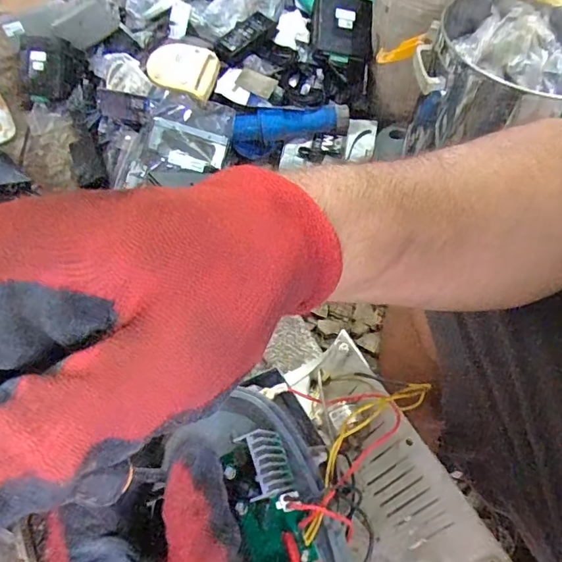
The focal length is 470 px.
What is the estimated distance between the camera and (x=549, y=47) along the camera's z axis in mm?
712

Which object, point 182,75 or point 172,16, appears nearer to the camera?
point 182,75

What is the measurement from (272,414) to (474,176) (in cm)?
18.0

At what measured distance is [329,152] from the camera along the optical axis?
1.03 m

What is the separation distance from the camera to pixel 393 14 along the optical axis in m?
0.90

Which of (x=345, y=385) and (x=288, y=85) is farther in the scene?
(x=288, y=85)

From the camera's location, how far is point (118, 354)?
10.9 cm

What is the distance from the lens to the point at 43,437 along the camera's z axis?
10.2 cm

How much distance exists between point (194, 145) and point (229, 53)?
241 millimetres

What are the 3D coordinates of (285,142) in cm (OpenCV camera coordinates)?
(1.0, -30.9, 103.9)

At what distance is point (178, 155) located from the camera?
973mm

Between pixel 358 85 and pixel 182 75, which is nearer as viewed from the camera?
pixel 182 75

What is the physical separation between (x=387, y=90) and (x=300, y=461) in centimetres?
100.3

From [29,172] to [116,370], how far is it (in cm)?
114.0

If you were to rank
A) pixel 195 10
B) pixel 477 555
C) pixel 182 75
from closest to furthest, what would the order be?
pixel 477 555 → pixel 182 75 → pixel 195 10

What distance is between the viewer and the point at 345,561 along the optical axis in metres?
0.25

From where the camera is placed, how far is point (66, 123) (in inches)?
44.71

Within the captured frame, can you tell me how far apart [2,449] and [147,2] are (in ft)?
4.63

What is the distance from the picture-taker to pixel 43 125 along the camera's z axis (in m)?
1.13

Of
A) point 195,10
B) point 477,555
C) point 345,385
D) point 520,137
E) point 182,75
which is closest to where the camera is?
point 520,137

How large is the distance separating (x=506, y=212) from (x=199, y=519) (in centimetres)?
19.2

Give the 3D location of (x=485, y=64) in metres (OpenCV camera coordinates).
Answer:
(0.336, -0.356, 0.766)

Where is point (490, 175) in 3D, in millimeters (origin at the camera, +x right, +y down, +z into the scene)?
(102, -51, 227)
